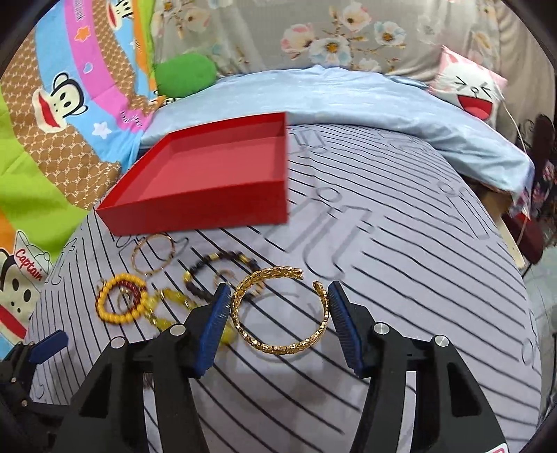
- From where this photo was taken, how far away is the spot at (x=351, y=136)?
- It's roughly 35.0 cm from the lens.
- Does the gap between the lens and the red tray at (x=209, y=206) exceed 40 cm? (yes/no)
- no
- Out of the striped bed sheet at (x=400, y=279) and the spot at (x=359, y=88), which is closer in?
- I'd say the striped bed sheet at (x=400, y=279).
- Depth reading at the spot at (x=230, y=94)?
- Close to 60.6 cm.
- So how far away from us is the spot at (x=416, y=348) in this picture?
- Close to 6.3 cm.
